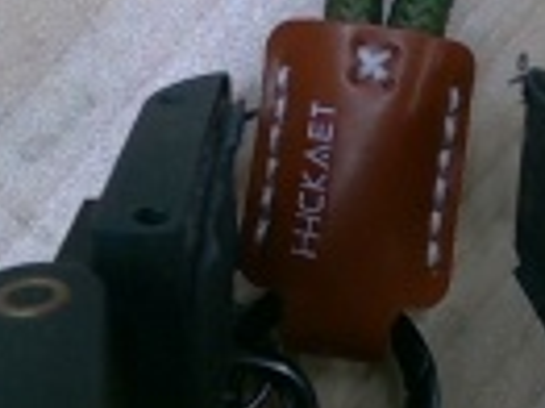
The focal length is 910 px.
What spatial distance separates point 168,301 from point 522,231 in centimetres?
5.2

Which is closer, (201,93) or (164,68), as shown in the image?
(201,93)

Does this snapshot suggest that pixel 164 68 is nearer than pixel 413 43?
No

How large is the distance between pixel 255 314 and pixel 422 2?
4.2 centimetres

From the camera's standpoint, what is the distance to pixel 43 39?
116 mm

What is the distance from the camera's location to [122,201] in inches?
2.93

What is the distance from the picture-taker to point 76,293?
0.231ft

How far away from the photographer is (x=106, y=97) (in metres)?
0.116

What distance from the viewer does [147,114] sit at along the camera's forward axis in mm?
88

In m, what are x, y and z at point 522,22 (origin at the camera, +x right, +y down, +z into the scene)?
(0.032, -0.023, 0.112)

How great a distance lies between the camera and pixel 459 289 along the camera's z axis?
115 millimetres

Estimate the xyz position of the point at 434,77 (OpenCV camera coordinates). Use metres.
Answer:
(0.016, -0.013, 0.089)

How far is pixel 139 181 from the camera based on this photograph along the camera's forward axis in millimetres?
77

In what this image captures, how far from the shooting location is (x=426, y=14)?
0.353ft
